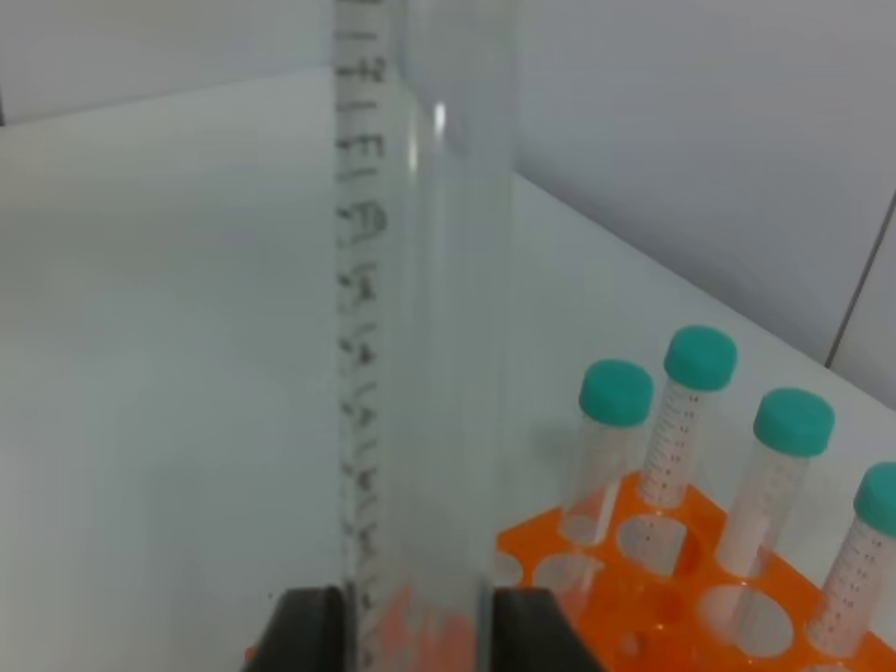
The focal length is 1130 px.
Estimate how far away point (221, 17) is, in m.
0.75
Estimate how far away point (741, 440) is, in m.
0.51
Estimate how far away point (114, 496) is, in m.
0.45
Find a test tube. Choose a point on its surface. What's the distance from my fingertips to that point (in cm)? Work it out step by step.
Where the fingertips would meet: pixel (404, 661), depth ≈ 12.0 cm
Test tube: pixel (618, 388), depth ≈ 33.6 cm
Forward = object depth - fingertip depth = 33.6 - 12.0 = 21.6 cm
Right of the fingertips ≈ 6.8 cm
Down from the fingertips ≈ -2.7 cm
Straight-line distance = √(forward² + right² + down²) = √(21.6² + 6.8² + (-2.7)²) = 22.8 cm
